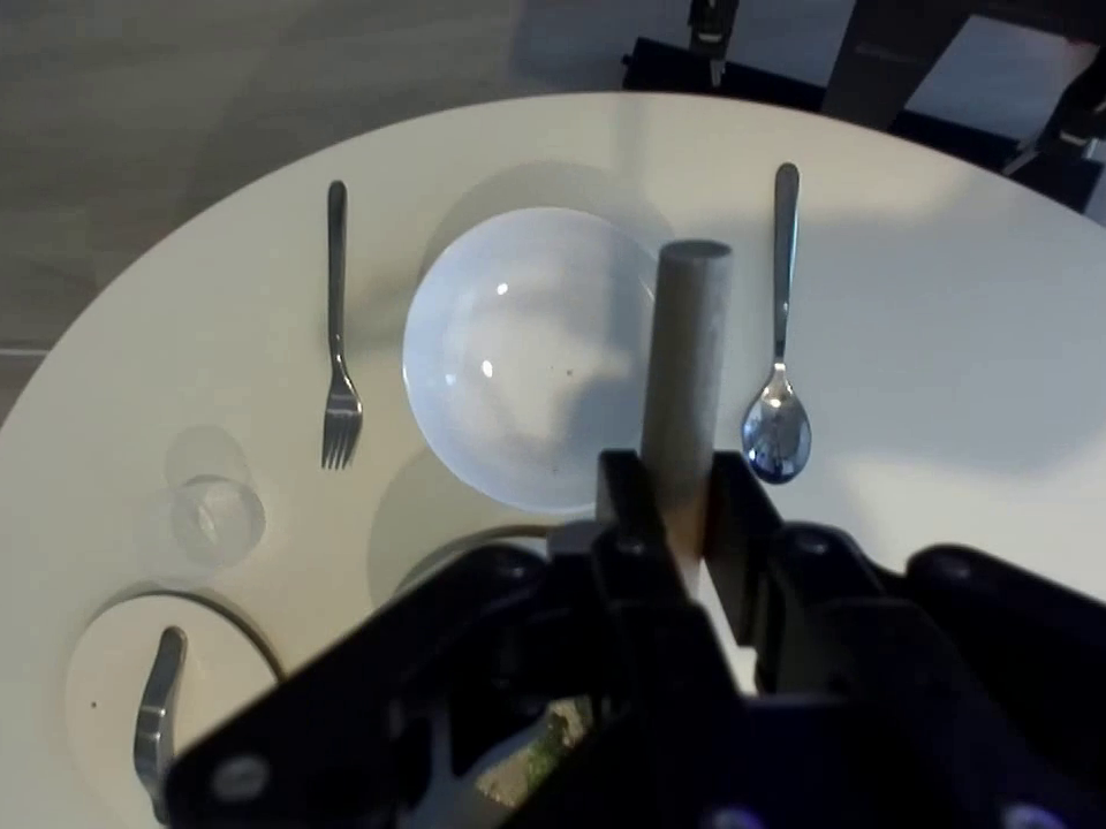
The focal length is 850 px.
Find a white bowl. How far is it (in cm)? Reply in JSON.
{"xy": [532, 303], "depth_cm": 53.1}
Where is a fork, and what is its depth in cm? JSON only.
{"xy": [342, 404], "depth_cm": 58.7}
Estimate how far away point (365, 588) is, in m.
0.600
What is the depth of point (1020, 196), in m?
0.473
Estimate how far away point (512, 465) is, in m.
0.537
